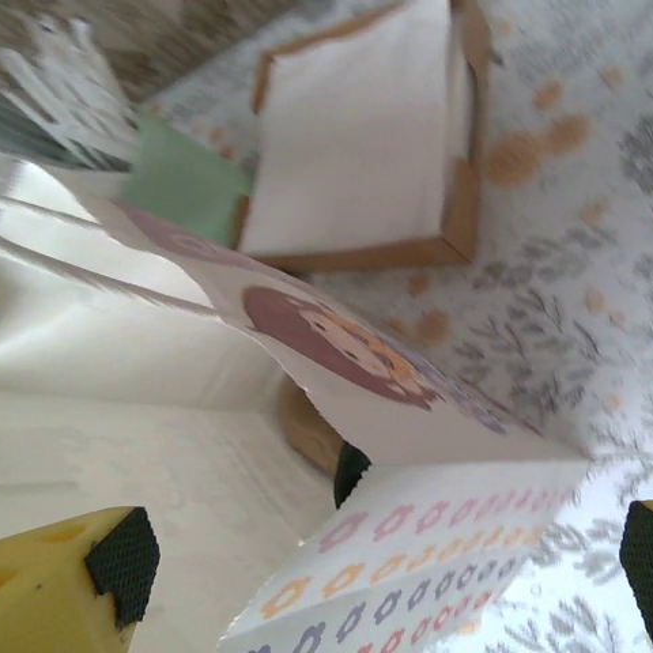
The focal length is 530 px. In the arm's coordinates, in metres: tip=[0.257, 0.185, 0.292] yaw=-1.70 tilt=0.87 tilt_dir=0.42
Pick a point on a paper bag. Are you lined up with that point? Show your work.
Paper bag: at (436, 531)
Going straight down, the gripper lands at: (625, 484)
Error right in the picture: about -0.031 m
Error up in the picture: about -0.009 m
Picture right, in the arm's axes = (cos(yaw), sin(yaw)) = (cos(-1.70), sin(-1.70)) = (-0.129, -0.992)
Picture up, in the arm's axes = (-sin(yaw), cos(yaw)) = (0.992, -0.129)
Move = error right * picture right + error up * picture up = -0.031 * (-0.129, -0.992) + (-0.009) * (0.992, -0.129) = (-0.005, 0.032) m
Goal = tip + move = (0.257, 0.185) + (-0.005, 0.032) = (0.252, 0.217) m
Length of the move = sqrt((-0.005)^2 + 0.032^2) = 0.032 m
Lined up (within 0.02 m)? 0.032 >= 0.02, so no
